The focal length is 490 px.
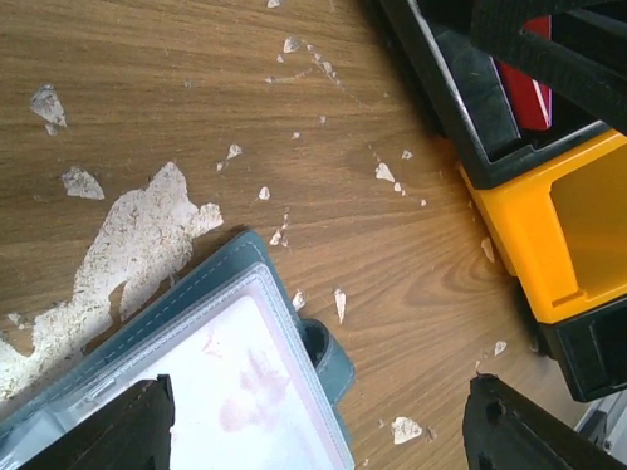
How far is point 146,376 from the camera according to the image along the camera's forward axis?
12.1 cm

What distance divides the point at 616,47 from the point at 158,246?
16.4 cm

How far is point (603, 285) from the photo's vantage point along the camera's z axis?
0.899 feet

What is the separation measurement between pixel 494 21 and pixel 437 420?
0.201 m

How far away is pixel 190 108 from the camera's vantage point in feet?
0.459

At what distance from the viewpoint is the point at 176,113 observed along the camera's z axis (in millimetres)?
137

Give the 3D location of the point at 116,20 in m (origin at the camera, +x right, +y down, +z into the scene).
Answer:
(-0.050, -0.054, 0.123)

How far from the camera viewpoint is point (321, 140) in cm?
18.1

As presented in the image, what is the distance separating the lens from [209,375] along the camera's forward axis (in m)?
0.134

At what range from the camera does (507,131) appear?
205 millimetres

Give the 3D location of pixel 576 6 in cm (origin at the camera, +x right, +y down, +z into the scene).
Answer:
(7.0, -6.1, 12.9)

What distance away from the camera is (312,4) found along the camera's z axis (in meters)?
0.172

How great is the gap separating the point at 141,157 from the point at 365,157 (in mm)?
97

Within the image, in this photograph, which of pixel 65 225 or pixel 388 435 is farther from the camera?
pixel 388 435

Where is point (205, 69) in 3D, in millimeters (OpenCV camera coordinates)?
(-31, -48, 143)

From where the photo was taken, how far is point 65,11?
114 millimetres

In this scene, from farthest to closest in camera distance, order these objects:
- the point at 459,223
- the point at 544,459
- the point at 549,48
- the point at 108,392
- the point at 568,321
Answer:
the point at 568,321 > the point at 459,223 > the point at 549,48 > the point at 108,392 > the point at 544,459

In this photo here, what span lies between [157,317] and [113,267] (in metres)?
0.018

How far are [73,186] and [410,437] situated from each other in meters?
0.198

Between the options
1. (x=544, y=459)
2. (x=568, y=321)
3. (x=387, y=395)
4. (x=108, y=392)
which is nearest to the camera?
(x=544, y=459)

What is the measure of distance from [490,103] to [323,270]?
0.096 meters

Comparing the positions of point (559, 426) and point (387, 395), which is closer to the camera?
point (559, 426)

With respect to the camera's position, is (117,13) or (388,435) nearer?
(117,13)
